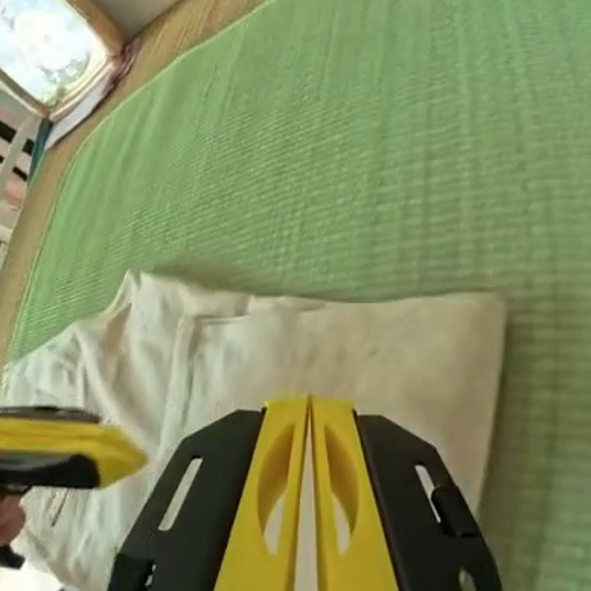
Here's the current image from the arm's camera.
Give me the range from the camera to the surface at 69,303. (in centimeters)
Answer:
51.2 centimeters.
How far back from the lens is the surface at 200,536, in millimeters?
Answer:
69 millimeters.
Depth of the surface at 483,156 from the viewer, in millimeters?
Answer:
235 millimeters.
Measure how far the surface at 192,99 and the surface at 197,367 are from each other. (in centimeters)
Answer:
35.2 centimeters.
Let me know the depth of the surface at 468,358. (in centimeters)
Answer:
18.7 centimeters.
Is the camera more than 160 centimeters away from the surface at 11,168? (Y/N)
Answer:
N.
